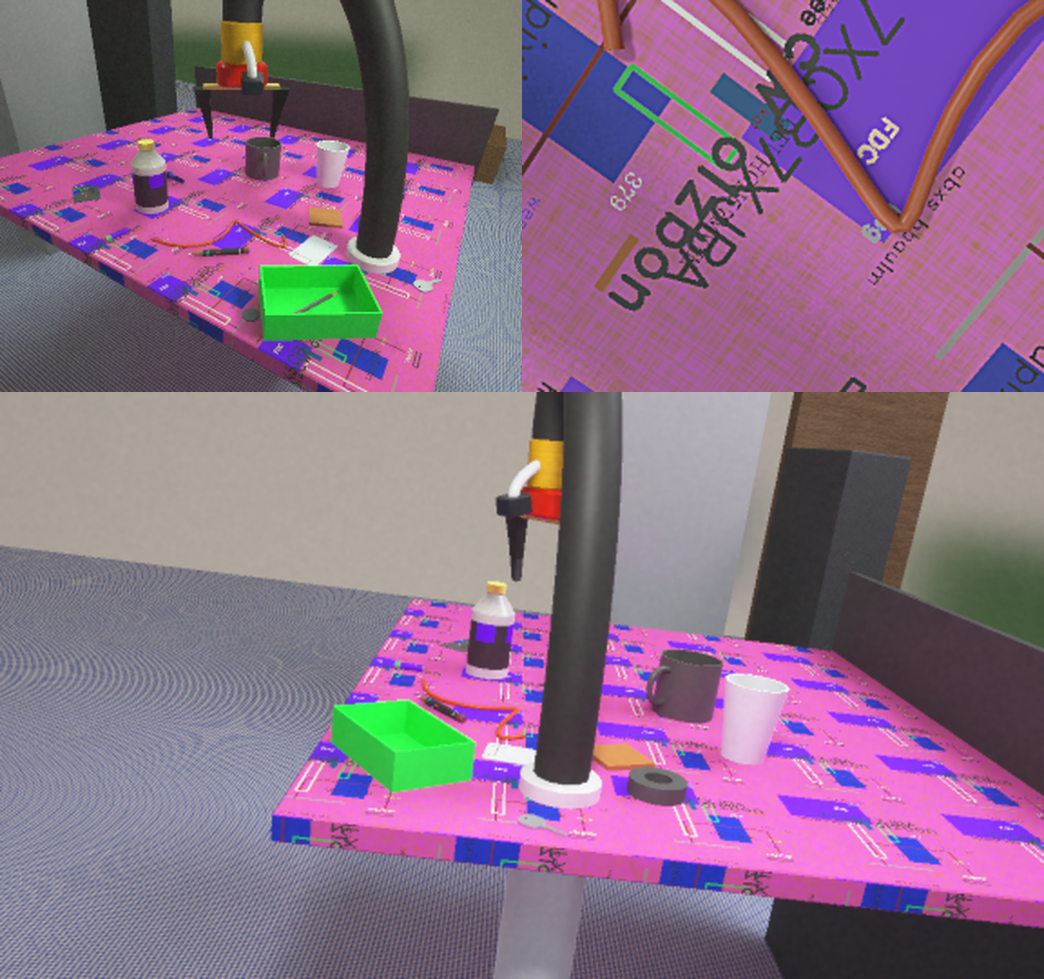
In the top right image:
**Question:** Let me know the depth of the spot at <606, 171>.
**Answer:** around 0.278 meters

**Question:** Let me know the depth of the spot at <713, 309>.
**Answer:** around 0.285 meters

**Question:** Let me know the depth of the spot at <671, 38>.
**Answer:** around 0.269 meters

